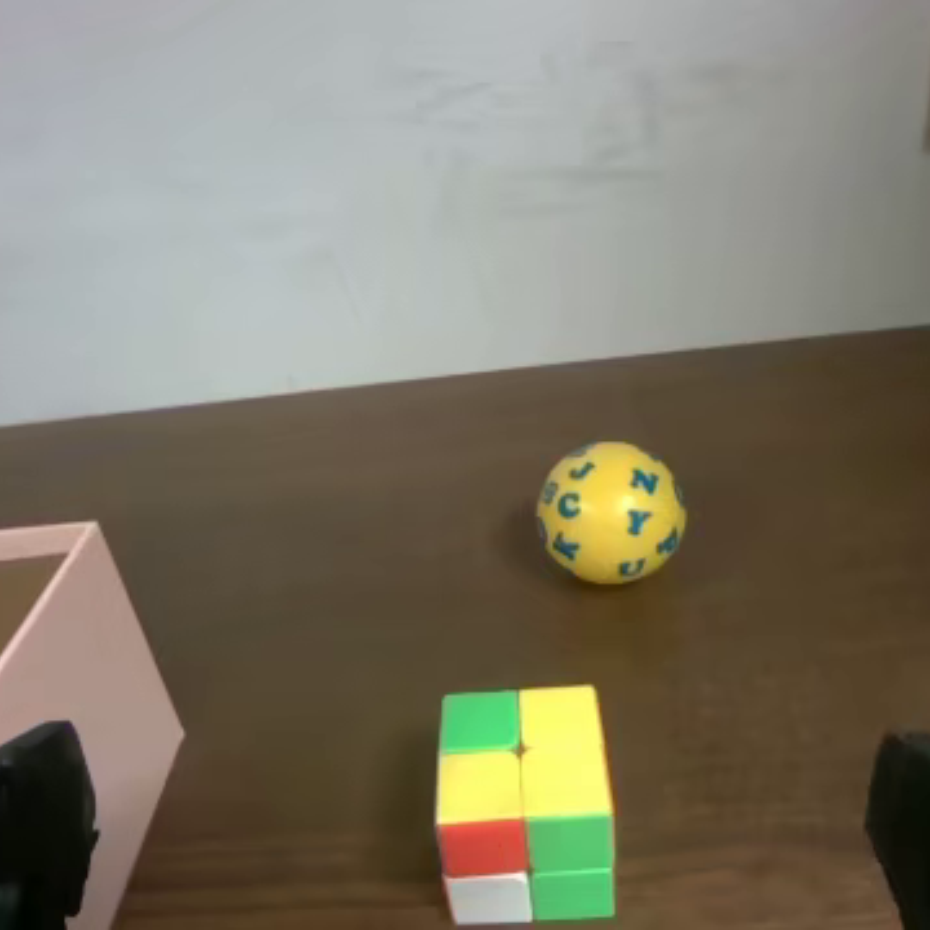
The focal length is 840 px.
(1) What is the fingertip distance to the colour cube at (525, 796) (inches)?
Solution: 5.9 inches
(2) Compared with the jaws, is the ball on the left or the right?
Solution: Right
(3) If the hand keeps moving straight where it points, how far until the fingertips are level with the ball (inches)?
Solution: 9.7 inches
